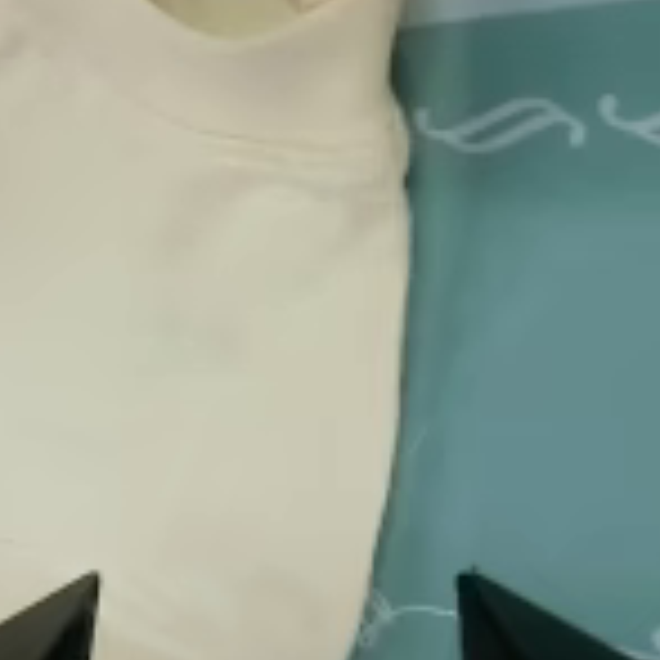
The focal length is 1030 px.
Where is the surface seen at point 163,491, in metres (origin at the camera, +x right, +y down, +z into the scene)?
(-0.046, 0.045, 0.280)

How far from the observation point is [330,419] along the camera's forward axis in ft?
0.787

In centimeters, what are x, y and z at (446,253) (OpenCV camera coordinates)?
(2.3, -1.5, 20.8)

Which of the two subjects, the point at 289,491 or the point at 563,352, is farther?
the point at 289,491

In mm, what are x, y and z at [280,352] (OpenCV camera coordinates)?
(-11, 5, 240)

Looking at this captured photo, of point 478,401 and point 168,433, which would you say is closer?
point 478,401

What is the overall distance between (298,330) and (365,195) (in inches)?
1.52

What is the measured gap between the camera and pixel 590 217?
0.190 metres

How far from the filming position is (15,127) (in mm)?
256

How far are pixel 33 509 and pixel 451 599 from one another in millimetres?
142

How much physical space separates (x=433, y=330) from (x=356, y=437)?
3.6cm

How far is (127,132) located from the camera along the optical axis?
237 millimetres

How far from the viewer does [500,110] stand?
0.191 meters

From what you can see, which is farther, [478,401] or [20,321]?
[20,321]

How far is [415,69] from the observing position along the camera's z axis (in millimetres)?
196

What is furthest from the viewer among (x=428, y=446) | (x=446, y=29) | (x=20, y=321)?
(x=20, y=321)

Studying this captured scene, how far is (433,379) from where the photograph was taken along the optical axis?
8.73 inches

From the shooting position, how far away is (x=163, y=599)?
0.979ft

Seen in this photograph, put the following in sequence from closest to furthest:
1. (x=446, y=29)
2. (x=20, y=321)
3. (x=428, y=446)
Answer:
(x=446, y=29) → (x=428, y=446) → (x=20, y=321)

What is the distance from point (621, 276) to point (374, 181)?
51mm

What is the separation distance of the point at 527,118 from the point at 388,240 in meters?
0.039

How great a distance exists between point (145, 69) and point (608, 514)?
0.135 m

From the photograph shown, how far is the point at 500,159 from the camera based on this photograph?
0.638ft
